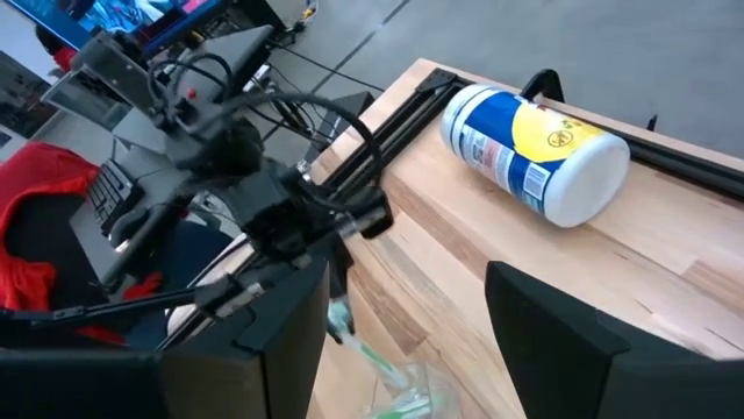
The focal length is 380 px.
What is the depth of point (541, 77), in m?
0.551
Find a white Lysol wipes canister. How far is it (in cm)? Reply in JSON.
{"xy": [553, 161], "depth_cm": 38.1}
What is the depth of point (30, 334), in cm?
51.0
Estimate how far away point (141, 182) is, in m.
1.082
